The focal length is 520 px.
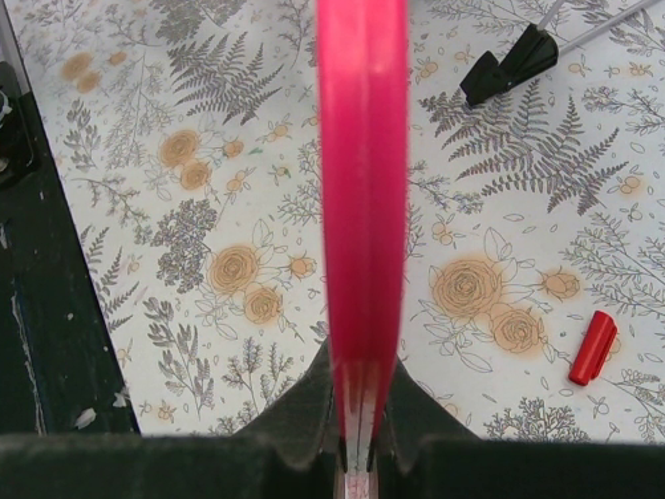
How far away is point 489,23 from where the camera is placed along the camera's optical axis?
423 millimetres

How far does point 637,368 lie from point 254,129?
33.9 cm

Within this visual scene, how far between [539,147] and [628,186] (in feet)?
0.209

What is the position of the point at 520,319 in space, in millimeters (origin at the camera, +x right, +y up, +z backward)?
(112, -41, -303)

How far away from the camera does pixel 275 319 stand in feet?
1.178

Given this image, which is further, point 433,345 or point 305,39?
point 305,39

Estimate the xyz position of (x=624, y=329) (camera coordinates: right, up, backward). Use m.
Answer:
(0.164, -0.045, -0.280)

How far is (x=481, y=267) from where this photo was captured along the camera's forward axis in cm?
32.6

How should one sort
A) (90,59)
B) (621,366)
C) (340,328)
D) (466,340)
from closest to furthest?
(340,328), (621,366), (466,340), (90,59)

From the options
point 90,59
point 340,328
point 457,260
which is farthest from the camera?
point 90,59

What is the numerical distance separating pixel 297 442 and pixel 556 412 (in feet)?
0.795

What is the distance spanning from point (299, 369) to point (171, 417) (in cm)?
9.4

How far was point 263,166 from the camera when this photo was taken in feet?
1.409

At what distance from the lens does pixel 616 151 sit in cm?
33.3

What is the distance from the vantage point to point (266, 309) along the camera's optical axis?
0.365 meters

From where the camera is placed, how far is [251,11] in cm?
53.4

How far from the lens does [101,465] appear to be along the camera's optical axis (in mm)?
34

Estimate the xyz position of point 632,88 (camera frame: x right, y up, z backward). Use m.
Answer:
(0.207, 0.111, -0.351)

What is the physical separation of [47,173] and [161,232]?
0.564 ft

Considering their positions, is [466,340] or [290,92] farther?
[290,92]

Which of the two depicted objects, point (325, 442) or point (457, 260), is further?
point (457, 260)

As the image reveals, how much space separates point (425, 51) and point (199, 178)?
0.214 metres

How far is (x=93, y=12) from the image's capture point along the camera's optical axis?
633mm
